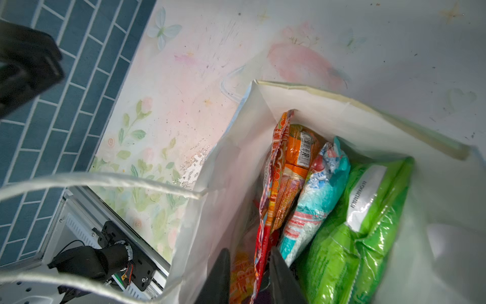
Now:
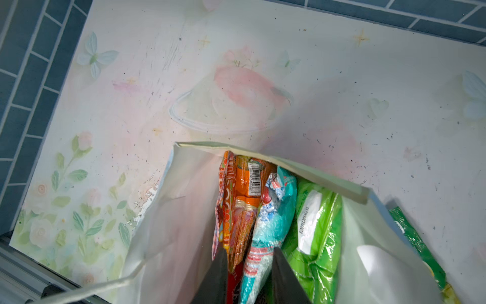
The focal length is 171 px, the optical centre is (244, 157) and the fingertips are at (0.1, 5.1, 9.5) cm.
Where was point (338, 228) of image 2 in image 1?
[398, 208]
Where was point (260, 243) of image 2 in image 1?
[305, 209]
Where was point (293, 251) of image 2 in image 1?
[339, 226]
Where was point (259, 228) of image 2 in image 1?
[307, 194]
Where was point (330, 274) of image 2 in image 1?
[380, 256]
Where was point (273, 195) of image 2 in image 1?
[325, 165]
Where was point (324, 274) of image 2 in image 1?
[371, 255]
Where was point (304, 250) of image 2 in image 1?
[352, 226]
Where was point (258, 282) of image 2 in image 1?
[297, 246]
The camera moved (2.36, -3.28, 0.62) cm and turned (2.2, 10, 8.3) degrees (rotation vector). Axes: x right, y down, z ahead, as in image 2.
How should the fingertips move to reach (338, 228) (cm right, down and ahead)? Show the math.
Match in image 1: (398, 208)
Lens distortion: small
Without the rotation = (398, 208) rotated by (-2.2, -10, -8.3) degrees = (357, 190)
Shift in y = 190 - 228 = -38 px
Pixels from centre = 190 - 157 = 33 px
Depth = (focal length × move down - pixels from centre × move ahead) / shift = (171 × (-3.28) - 33 × 0.62) / (-38) = (-560.88 - 20.46) / (-38) = -581.34 / (-38) = 15.3 cm
Right of the camera ≈ 8.3 cm
Down from the camera ≈ 5.9 cm
Offset = (right, down, depth) - fingertips = (8.3, 5.9, 15.3) - (0.1, 5.1, 9.5) = (8.2, 0.8, 5.8) cm
Is that point where the fingertips would close? no
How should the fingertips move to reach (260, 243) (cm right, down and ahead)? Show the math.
Match in image 1: (305, 209)
Lens distortion: small
Without the rotation = (305, 209) rotated by (-2.2, -10, -8.3) degrees = (281, 207)
Shift in y = 207 - 243 = -36 px
Pixels from centre = 207 - 157 = 50 px
Depth = (focal length × move down - pixels from centre × move ahead) / shift = (171 × (-3.28) - 50 × 0.62) / (-36) = (-560.88 - 31) / (-36) = -591.88 / (-36) = 16.4 cm
Right of the camera ≈ 1.4 cm
Down from the camera ≈ 7.7 cm
Offset = (right, down, depth) - fingertips = (1.4, 7.7, 16.4) - (0.1, 5.1, 9.5) = (1.3, 2.6, 6.9) cm
Is that point where the fingertips would close? no
